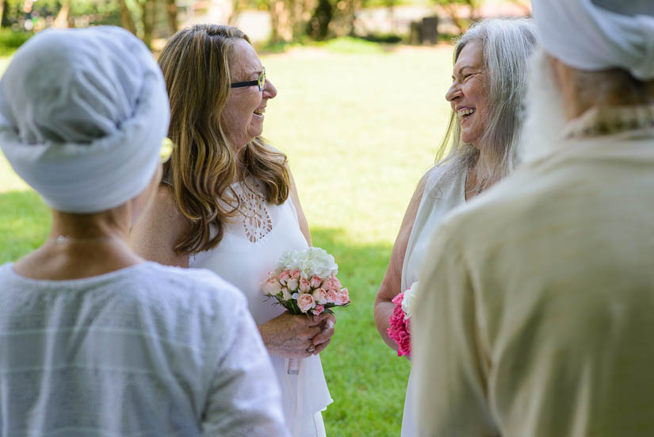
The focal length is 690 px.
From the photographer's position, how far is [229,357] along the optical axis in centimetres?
172

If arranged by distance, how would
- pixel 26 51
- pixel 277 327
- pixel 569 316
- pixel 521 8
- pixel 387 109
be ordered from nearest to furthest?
pixel 569 316
pixel 26 51
pixel 277 327
pixel 387 109
pixel 521 8

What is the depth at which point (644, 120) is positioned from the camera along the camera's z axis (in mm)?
1490

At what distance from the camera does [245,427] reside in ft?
5.75

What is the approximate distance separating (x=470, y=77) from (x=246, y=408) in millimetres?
2176

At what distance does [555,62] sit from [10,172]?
13.2 metres

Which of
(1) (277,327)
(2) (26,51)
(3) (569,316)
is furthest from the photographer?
(1) (277,327)

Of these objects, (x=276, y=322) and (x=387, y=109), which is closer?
(x=276, y=322)

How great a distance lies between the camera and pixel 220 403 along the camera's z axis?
67.7 inches

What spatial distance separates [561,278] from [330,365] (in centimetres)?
473

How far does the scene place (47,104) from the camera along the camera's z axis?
1625mm

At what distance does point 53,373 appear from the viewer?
167cm

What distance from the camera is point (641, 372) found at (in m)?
1.41

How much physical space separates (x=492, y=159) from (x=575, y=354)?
6.51ft

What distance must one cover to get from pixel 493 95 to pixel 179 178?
1527 millimetres

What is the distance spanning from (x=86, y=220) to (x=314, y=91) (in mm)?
18255

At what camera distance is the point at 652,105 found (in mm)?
1515

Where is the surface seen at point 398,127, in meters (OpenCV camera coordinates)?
(1.66, -2.12, 15.98)

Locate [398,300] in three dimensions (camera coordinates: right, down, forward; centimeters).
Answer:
(32, 36, 305)

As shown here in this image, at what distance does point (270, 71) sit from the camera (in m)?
22.2

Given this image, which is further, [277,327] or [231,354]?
[277,327]

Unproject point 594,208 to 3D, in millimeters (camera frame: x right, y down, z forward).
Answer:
(547, -19, 1407)

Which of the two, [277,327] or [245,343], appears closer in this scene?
[245,343]
